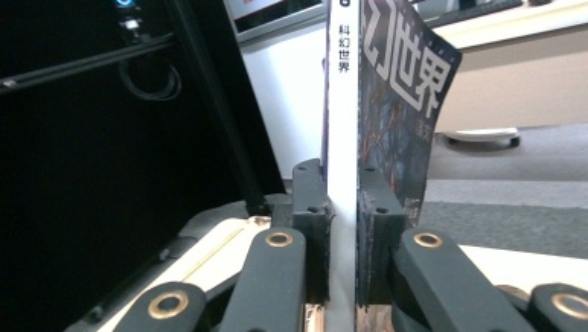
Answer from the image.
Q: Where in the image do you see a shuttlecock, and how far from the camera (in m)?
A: I don't see the shuttlecock anywhere in the frame.
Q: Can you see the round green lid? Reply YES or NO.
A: NO.
Q: What's farther from the viewpoint: pixel (437, 265) or pixel (485, 230)? Reply in plain English.
A: Pixel (485, 230) is the more distant one.
Q: Estimate the extra distance from the camera to pixel (244, 153) compared with the magazine near (343, 136). [m] Reply in plain English.
A: My estimate is 1.68 m.
